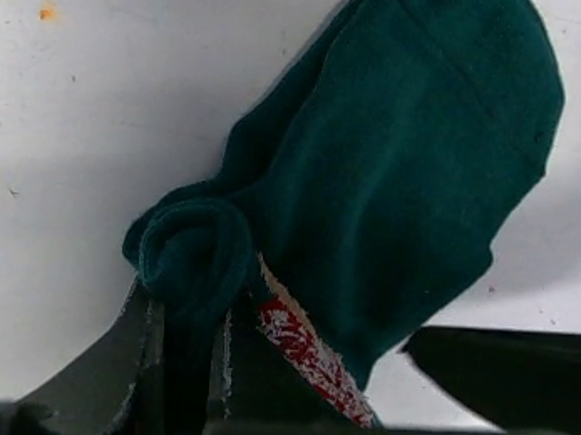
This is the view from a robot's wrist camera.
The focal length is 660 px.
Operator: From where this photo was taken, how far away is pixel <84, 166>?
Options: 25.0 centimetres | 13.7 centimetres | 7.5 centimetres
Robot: 13.7 centimetres
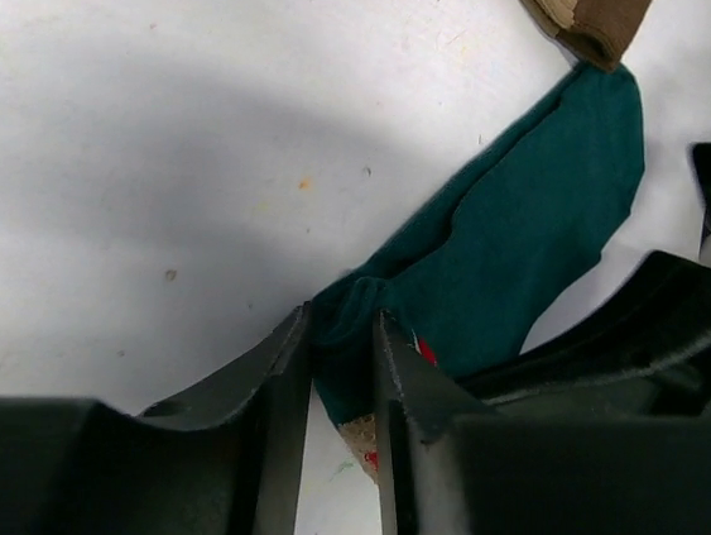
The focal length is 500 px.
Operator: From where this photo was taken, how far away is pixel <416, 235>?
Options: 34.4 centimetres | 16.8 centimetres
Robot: 16.8 centimetres
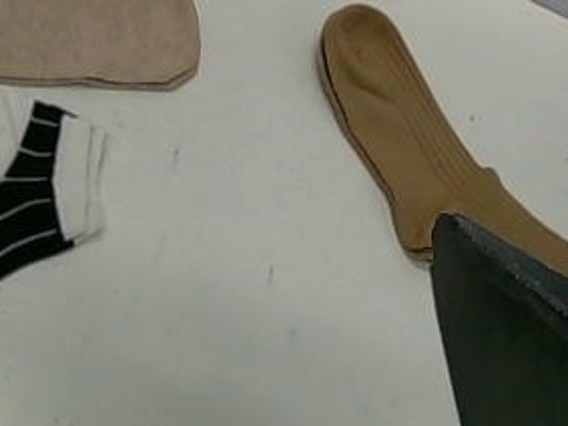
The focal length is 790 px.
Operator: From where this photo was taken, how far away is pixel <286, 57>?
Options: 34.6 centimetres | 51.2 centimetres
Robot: 51.2 centimetres
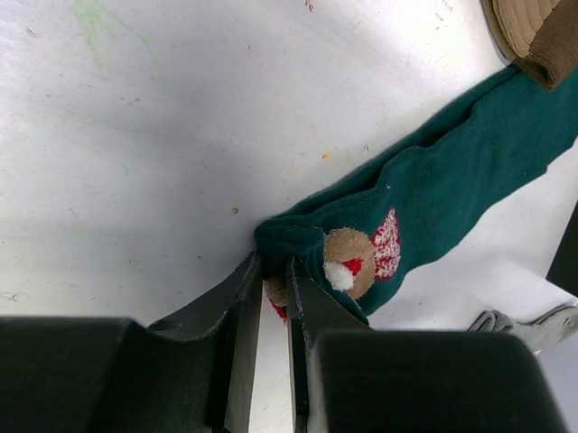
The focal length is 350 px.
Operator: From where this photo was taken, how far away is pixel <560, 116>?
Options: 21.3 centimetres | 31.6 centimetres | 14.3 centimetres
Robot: 21.3 centimetres
